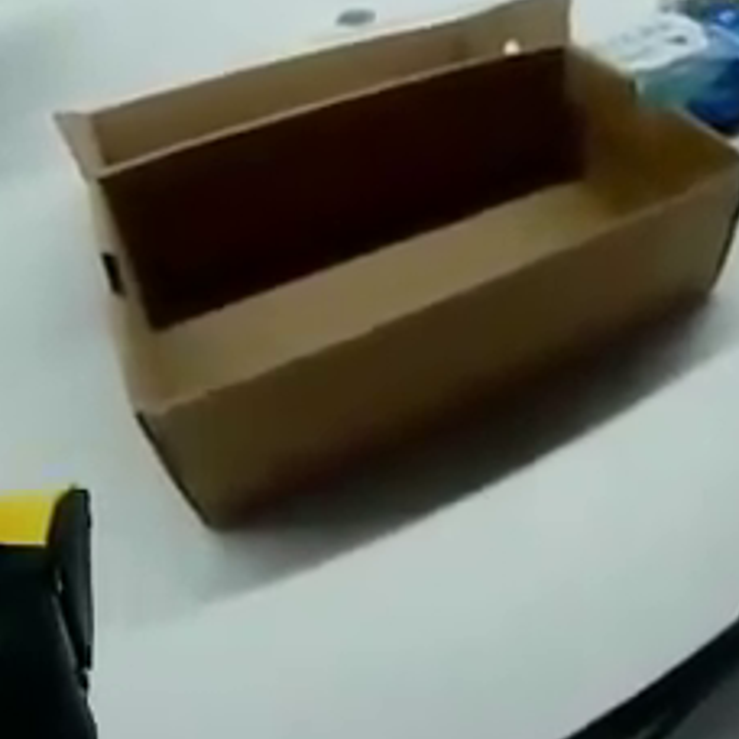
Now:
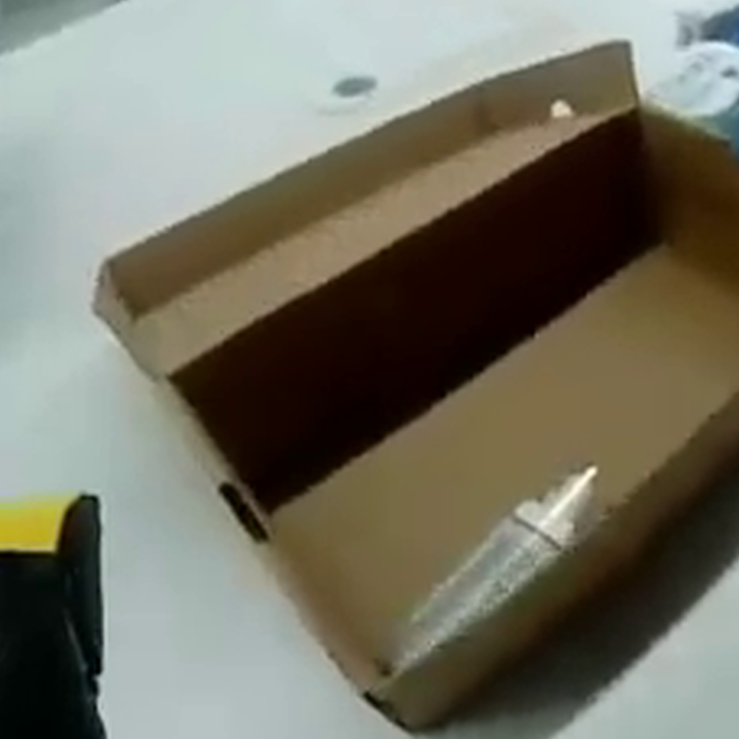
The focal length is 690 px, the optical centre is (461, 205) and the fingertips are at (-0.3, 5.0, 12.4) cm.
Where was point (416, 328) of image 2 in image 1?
[323, 194]
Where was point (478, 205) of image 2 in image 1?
[393, 97]
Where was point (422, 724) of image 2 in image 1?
[220, 519]
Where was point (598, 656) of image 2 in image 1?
[406, 493]
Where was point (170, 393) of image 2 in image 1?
[96, 193]
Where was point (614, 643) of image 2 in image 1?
[421, 489]
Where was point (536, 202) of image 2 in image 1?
[453, 110]
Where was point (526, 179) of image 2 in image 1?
[444, 86]
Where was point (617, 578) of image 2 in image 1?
[427, 421]
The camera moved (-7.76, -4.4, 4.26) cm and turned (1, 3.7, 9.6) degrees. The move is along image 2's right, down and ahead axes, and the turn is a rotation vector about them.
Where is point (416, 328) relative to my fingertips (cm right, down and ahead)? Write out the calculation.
Same point in image 1: (323, 194)
Lens distortion: small
Without the rotation = (323, 194) rotated by (-1, -3.7, -9.6) degrees = (277, 233)
Parallax in x = 277 - 416 = -139 px
Pixels from centre = 277 - 461 = -184 px
Depth = (focal length · move right - pixels from centre · move ahead) / parallax = (690 · (-7.76) - (-184) · 4.26) / (-139) = (-5354.4 - (-783.84)) / (-139) = -4570.56 / (-139) = 32.9 cm
Right of the camera = (x - centre x) · depth / focal length = (416 - 461) · 32.9 / 690 = -2.1 cm
Down from the camera = (y - centre y) · depth / focal length = (328 - 205) · 32.9 / 690 = 5.9 cm
From the fingertips = (right, down, depth) - fingertips = (-2.1, 5.9, 32.9) - (-0.3, 5.0, 12.4) = (-1.8, 0.9, 20.5) cm
Between the fingers? no
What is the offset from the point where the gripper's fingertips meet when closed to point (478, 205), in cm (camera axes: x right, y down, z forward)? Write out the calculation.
Same point in image 1: (393, 97)
Lens distortion: small
Without the rotation = (393, 97) rotated by (-1, -3.7, -9.6) degrees = (332, 125)
Parallax in x = 332 - 478 = -146 px
Pixels from centre = 332 - 461 = -129 px
Depth = (focal length · move right - pixels from centre · move ahead) / parallax = (690 · (-7.76) - (-129) · 4.26) / (-146) = (-5354.4 - (-549.54)) / (-146) = -4804.86 / (-146) = 32.9 cm
Right of the camera = (x - centre x) · depth / focal length = (478 - 461) · 32.9 / 690 = 0.8 cm
Down from the camera = (y - centre y) · depth / focal length = (205 - 205) · 32.9 / 690 = 0.0 cm
From the fingertips = (right, down, depth) - fingertips = (0.8, 0.0, 32.9) - (-0.3, 5.0, 12.4) = (1.1, -5.0, 20.5) cm
Between the fingers? no
